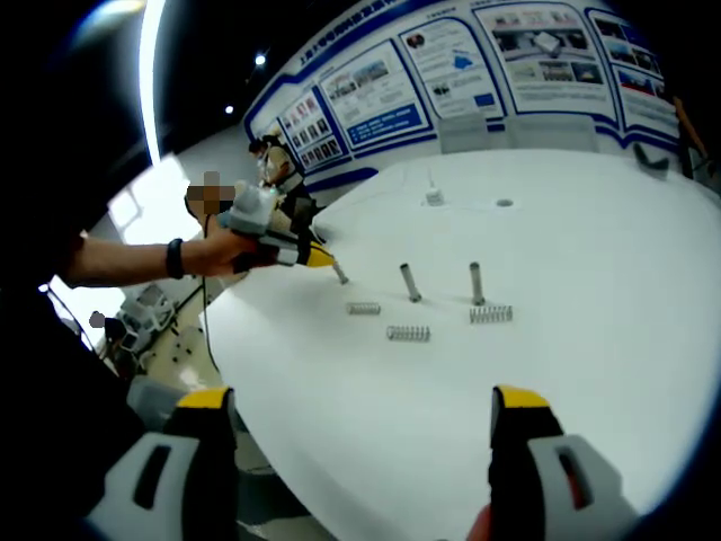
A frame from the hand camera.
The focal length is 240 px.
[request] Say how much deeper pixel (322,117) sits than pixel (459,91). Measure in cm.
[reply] 106.0
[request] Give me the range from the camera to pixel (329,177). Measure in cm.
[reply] 325.5
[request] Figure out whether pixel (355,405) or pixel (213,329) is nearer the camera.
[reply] pixel (355,405)
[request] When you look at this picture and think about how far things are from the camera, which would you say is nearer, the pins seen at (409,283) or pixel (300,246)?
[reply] pins seen at (409,283)
